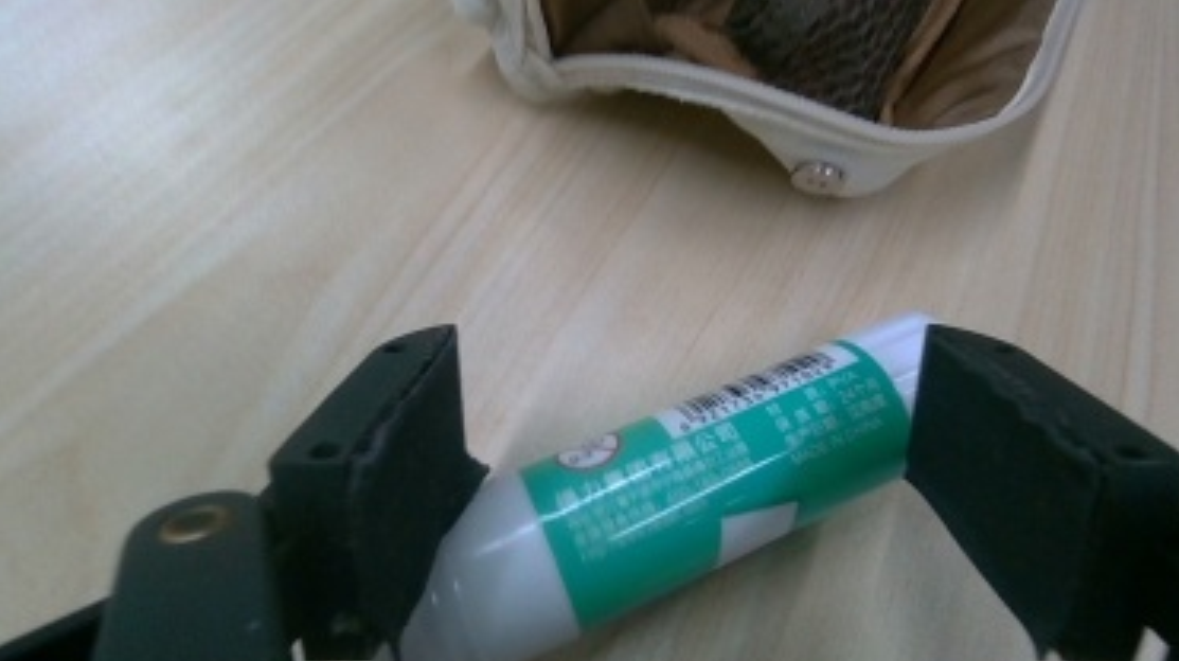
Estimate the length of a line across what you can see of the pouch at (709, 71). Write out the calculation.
Physical size ≈ 12.1 cm
Opposite edges: (503, 71), (1053, 71)
Size in the image = 1053 - 503 = 550 px
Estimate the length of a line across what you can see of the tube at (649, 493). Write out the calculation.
Physical size ≈ 2.5 cm
Opposite edges: (620, 430), (691, 580)
Size in the image = √((691 - 620)² + (580 - 430)²) = 166 px
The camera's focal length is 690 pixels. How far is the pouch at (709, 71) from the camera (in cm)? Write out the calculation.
Distance from the camera = focal length × physical size / size in the image = 690 × 12.1 / 550 = 15.2 cm
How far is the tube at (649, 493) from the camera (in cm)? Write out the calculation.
Distance from the camera = focal length × physical size / size in the image = 690 × 2.5 / 166 = 10.4 cm
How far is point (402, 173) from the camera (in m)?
0.158
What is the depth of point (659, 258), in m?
0.149
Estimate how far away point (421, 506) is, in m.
0.077
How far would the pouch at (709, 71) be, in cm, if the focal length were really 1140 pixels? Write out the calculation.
Distance from the camera = focal length × physical size / size in the image = 1140 × 12.1 / 550 = 25.1 cm
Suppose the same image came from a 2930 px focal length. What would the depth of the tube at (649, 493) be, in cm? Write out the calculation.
Distance from the camera = focal length × physical size / size in the image = 2930 × 2.5 / 166 = 44.1 cm
